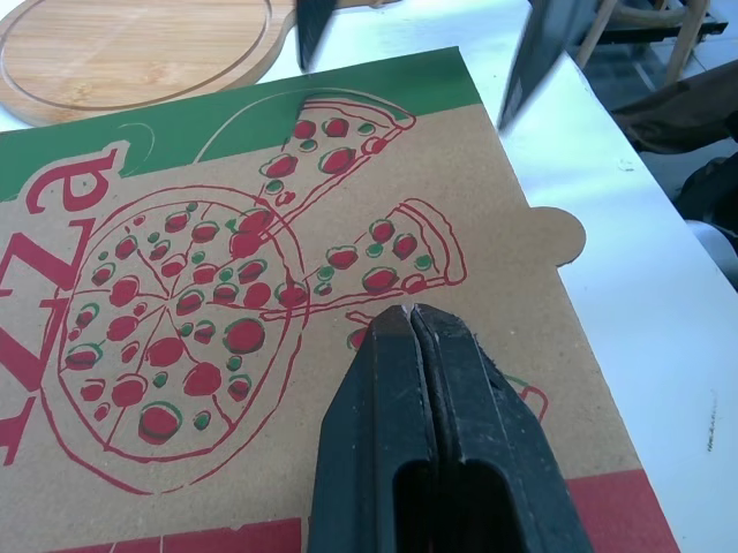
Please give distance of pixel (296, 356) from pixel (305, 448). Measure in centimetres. 2.3
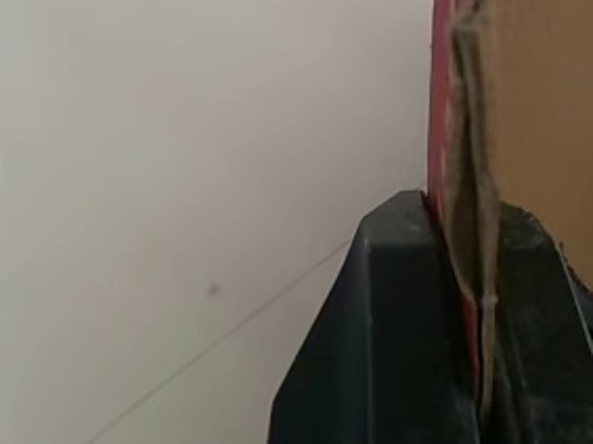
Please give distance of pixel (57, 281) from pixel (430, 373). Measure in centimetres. 22.4
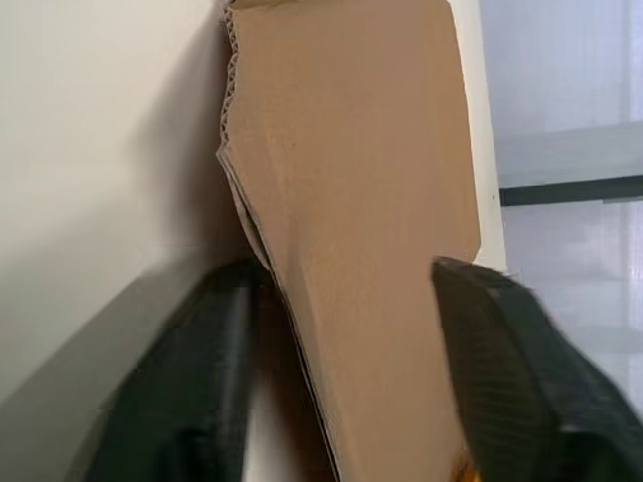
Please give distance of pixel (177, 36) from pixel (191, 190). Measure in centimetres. 2.8
